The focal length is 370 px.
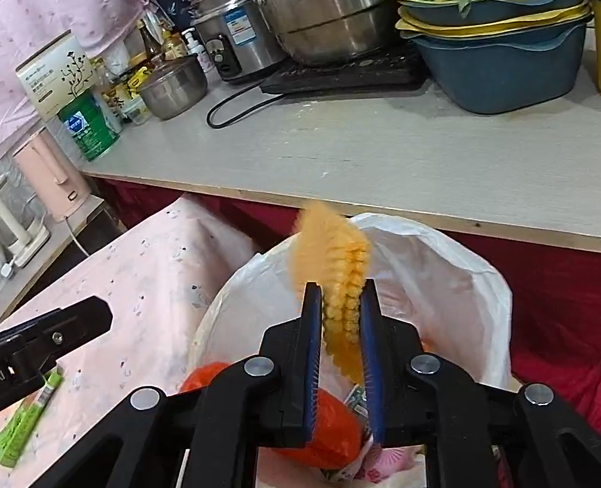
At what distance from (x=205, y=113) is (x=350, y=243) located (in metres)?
0.714

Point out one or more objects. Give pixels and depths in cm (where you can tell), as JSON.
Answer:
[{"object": "orange foam net sleeve", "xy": [335, 273]}, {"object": "green carton", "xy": [21, 423]}, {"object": "white liner", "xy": [460, 273], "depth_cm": 26.0}]

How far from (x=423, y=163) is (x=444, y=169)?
0.081 feet

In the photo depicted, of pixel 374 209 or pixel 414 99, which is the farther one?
pixel 414 99

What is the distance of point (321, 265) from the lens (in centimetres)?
14.2

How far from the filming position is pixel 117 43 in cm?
109.7

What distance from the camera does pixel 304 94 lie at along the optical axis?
59.3 cm

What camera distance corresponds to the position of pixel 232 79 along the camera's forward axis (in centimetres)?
77.8

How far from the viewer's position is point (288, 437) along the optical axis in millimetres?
70

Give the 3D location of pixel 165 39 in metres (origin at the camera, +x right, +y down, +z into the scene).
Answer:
(-0.464, -0.654, 1.028)

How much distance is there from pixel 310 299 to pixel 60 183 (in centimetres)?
96.7

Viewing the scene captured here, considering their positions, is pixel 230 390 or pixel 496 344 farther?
pixel 496 344

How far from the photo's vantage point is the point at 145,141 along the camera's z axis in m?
0.808

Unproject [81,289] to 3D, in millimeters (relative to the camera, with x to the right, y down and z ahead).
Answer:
(-344, 80, 507)

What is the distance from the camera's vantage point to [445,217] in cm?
28.0

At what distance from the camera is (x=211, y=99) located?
0.818 meters

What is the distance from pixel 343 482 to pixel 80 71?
1.119 metres

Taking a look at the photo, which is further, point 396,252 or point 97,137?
point 97,137
